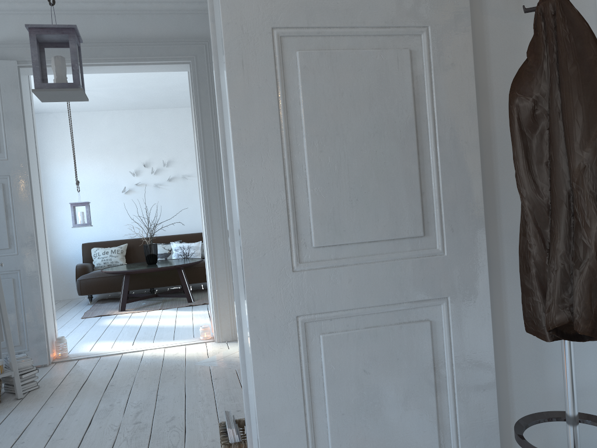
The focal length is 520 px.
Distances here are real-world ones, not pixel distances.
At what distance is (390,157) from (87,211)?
600cm

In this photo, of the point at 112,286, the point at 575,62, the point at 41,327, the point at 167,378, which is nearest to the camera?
the point at 575,62

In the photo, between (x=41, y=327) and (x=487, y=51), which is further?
(x=41, y=327)

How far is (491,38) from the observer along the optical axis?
1491 millimetres

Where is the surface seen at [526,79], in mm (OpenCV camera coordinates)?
(477, -324, 1084)

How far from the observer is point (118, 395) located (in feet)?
10.4

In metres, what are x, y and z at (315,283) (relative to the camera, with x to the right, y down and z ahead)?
(0.04, 0.13, 1.31)

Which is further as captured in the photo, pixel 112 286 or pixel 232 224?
pixel 112 286

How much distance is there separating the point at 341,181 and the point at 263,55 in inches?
14.4

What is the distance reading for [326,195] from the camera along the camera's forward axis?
131 centimetres

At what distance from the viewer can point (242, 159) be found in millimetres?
1264

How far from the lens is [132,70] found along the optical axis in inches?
169

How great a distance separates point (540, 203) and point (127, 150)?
7.65 meters

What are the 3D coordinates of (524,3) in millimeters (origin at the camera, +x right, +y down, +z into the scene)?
(662, -673, 1511)

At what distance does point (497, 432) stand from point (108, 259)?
6868 mm

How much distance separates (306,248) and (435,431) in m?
0.61

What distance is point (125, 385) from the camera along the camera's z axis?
11.0 ft

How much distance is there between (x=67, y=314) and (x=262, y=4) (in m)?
6.10

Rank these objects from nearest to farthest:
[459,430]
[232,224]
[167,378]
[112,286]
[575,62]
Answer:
[575,62] → [459,430] → [232,224] → [167,378] → [112,286]

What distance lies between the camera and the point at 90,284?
22.9 feet

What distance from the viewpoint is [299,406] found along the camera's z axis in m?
1.31

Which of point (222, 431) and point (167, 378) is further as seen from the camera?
point (167, 378)

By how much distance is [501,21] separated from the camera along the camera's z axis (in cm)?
150
